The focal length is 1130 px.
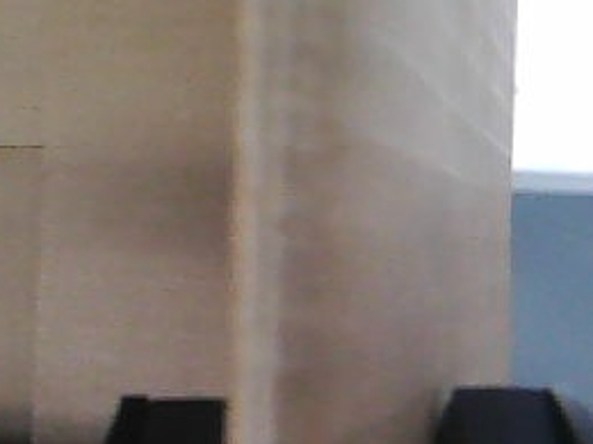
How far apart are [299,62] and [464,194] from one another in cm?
6.8

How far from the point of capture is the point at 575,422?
0.103 meters

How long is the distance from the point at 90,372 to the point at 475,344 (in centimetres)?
21.0

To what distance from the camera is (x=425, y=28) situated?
0.108 m

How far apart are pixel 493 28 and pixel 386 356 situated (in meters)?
0.098

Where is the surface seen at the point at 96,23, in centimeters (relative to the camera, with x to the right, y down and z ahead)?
(-5.8, -5.9, 33.7)

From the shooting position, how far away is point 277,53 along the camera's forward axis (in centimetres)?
7.2

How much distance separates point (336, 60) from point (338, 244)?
13 millimetres

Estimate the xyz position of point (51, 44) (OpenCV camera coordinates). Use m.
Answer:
(-0.073, -0.053, 0.343)

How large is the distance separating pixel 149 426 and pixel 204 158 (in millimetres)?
227

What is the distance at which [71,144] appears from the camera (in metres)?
0.342

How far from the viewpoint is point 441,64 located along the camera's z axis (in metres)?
0.118

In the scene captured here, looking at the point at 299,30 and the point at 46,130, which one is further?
the point at 46,130

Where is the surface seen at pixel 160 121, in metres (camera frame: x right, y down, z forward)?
(-0.039, -0.029, 0.332)

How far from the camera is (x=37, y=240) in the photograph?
348 millimetres

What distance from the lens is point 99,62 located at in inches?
13.33

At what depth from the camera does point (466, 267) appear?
0.140 meters

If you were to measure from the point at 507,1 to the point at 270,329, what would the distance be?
15.4cm

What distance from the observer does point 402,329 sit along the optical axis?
0.325ft

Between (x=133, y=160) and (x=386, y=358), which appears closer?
(x=386, y=358)

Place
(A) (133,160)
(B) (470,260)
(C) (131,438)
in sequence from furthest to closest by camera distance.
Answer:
(A) (133,160) > (B) (470,260) > (C) (131,438)

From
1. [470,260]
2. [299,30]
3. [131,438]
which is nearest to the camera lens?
[299,30]

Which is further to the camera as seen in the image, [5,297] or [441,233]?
[5,297]
